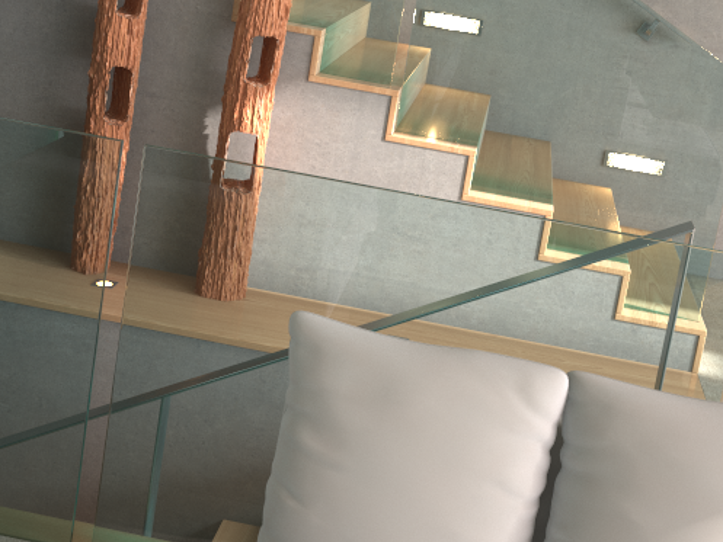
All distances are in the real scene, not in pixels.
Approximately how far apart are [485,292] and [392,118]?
2.08m

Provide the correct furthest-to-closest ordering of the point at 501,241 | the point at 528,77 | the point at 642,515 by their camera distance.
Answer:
the point at 528,77 > the point at 501,241 > the point at 642,515

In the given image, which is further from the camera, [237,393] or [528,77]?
[528,77]

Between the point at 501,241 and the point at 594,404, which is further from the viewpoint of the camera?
the point at 501,241

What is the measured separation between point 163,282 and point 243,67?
186 centimetres

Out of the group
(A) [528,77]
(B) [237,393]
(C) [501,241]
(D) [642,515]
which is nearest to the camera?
(D) [642,515]

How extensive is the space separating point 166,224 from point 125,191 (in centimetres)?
221

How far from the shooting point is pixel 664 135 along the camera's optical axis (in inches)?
187

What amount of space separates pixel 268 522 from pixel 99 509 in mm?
969

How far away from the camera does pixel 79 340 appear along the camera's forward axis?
2968mm

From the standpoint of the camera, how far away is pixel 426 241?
279 centimetres

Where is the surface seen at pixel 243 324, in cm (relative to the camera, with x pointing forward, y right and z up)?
(290, -26, -12)

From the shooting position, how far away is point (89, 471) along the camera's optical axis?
4744 millimetres

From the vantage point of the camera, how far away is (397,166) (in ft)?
15.9

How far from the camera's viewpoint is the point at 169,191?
2.84 meters

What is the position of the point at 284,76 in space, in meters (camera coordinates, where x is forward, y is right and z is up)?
(4.80, -0.29, 0.73)

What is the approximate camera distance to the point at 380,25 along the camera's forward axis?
4.78 metres

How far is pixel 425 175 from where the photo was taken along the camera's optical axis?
15.9ft

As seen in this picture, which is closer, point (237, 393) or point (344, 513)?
point (344, 513)

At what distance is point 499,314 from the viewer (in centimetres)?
281

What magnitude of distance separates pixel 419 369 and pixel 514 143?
2.78 meters

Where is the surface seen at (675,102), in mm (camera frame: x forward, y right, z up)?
(4712, 1170, 623)

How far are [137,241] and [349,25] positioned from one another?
7.04 ft
